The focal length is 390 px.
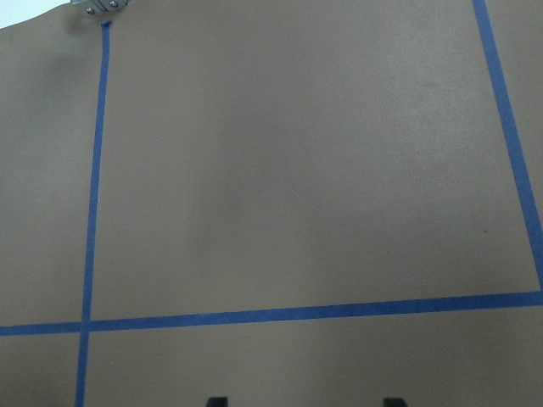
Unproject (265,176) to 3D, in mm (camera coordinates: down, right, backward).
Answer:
(-24, -5, -365)

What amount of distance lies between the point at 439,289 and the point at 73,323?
0.338 m

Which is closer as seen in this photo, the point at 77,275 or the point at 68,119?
the point at 77,275

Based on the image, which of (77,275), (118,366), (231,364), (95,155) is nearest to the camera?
(231,364)

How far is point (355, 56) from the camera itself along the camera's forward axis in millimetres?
372

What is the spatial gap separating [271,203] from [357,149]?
0.090 meters

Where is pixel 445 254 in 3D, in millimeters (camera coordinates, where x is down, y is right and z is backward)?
(41, 135, -304)

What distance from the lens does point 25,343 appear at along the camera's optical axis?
15.44 inches

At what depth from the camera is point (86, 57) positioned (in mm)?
475

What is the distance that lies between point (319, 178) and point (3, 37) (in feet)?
1.614

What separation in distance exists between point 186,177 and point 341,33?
208mm

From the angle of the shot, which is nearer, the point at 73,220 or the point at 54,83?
the point at 73,220

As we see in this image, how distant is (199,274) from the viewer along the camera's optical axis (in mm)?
359

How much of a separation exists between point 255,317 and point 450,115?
0.782 ft

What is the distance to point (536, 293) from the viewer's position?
0.280 meters

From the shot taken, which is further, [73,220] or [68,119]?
[68,119]

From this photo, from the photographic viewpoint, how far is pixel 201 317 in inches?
13.69

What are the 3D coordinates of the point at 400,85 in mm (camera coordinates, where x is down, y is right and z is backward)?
(-105, 116, -351)

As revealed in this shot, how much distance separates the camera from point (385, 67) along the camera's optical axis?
1.180 feet

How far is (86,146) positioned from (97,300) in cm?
17.2

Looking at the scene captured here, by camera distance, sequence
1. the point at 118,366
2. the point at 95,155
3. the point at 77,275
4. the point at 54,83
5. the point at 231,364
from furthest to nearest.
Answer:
the point at 54,83 → the point at 95,155 → the point at 77,275 → the point at 118,366 → the point at 231,364

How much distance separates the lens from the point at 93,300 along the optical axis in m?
0.383

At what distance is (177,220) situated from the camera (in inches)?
14.97
